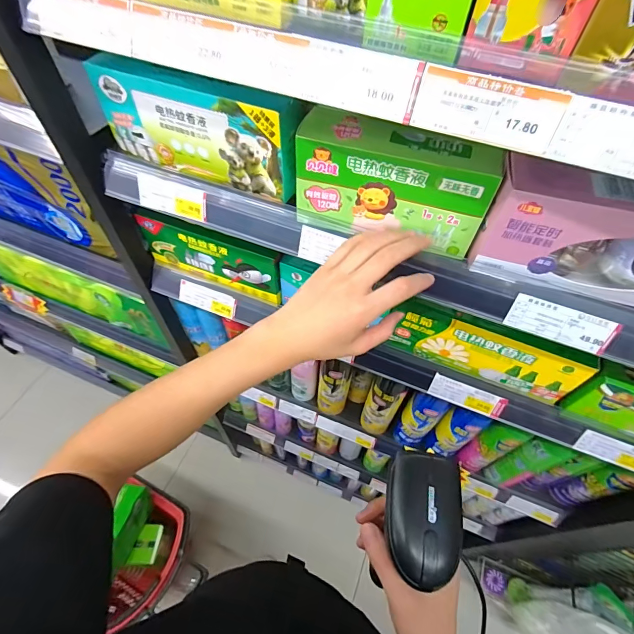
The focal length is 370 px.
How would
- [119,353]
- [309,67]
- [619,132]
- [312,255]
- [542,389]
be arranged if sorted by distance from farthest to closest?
[119,353]
[542,389]
[312,255]
[309,67]
[619,132]

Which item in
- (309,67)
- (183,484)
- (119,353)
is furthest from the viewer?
(183,484)

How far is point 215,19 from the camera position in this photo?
27.4 cm

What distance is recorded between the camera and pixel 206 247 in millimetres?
536

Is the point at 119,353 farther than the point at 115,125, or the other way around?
the point at 119,353

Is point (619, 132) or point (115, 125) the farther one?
point (115, 125)

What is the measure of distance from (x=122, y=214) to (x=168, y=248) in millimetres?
77

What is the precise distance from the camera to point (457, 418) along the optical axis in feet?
2.14

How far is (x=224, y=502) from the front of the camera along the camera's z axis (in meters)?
1.51

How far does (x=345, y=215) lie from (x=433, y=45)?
0.17 m

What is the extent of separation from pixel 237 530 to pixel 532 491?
1.15 m

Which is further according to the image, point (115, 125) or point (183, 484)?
point (183, 484)

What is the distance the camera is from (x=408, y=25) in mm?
238

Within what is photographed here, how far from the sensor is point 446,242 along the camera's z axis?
0.37m

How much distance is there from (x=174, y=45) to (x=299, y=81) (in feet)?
0.35

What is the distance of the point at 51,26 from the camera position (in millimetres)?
317

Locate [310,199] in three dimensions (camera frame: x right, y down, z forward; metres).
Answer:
(-0.007, -0.124, 0.383)

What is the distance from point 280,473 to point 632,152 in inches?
60.81

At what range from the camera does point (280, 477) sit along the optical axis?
153.1cm

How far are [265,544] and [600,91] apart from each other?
5.394 ft

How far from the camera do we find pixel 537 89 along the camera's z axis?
0.23 m

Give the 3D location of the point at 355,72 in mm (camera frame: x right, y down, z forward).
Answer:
(28, -175, 257)

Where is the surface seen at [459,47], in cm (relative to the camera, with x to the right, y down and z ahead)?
(9.5, -18.1, 23.9)
